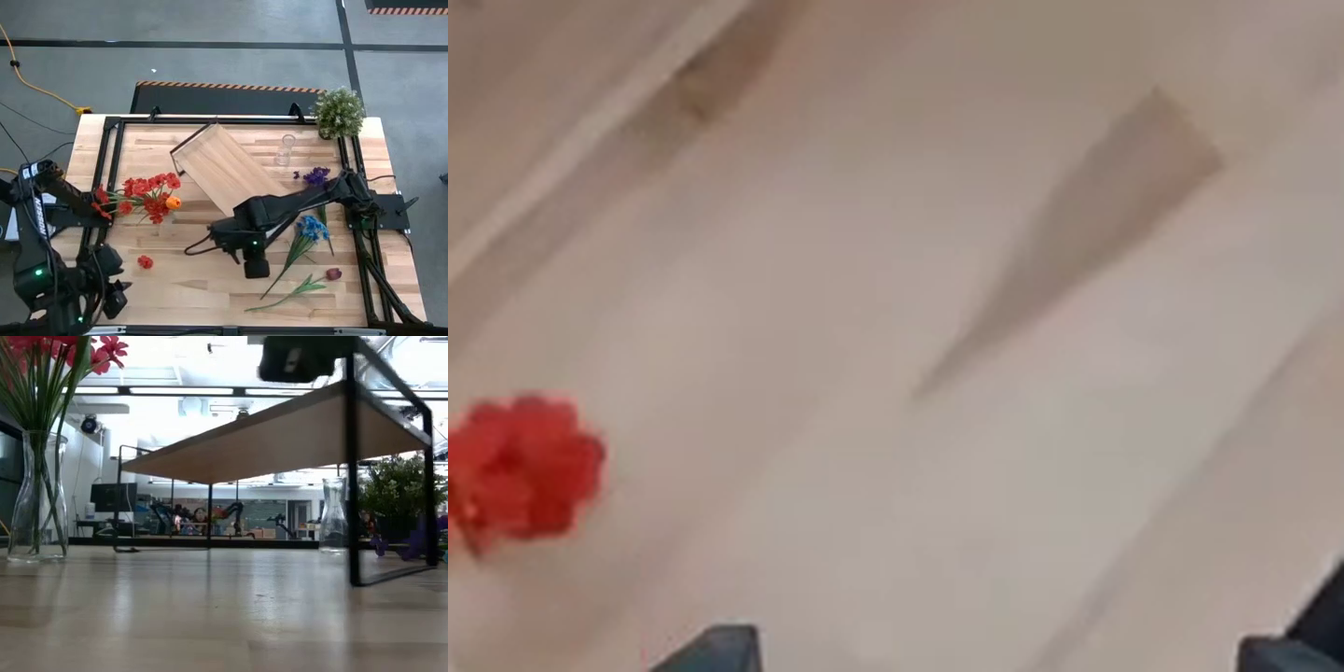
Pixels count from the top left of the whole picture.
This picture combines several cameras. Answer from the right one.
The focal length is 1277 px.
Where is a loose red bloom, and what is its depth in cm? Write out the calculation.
Position in the image: (488, 477)
Edges: (473, 407), (508, 545)
Size in the image = √((508 − 473)² + (545 − 407)²) = 142 px
Real size ≈ 3.6 cm
Depth = focal length × real size ÷ size in the image = 1277 × 3.6 ÷ 142 = 32.4 cm
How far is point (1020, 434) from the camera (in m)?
0.35
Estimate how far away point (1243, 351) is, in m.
0.36
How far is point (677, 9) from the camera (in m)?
0.34
